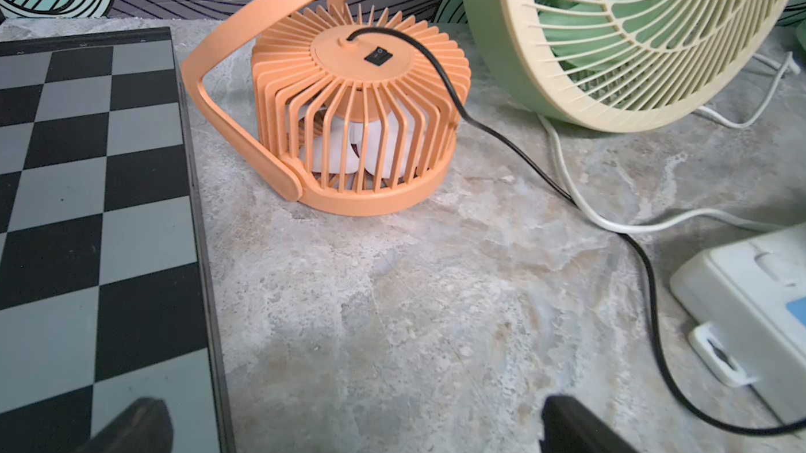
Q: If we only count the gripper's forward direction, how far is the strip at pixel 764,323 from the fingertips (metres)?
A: 0.06 metres
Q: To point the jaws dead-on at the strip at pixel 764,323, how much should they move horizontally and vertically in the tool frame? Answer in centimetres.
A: Right 18 centimetres and down 3 centimetres
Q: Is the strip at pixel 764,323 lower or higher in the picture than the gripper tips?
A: Higher
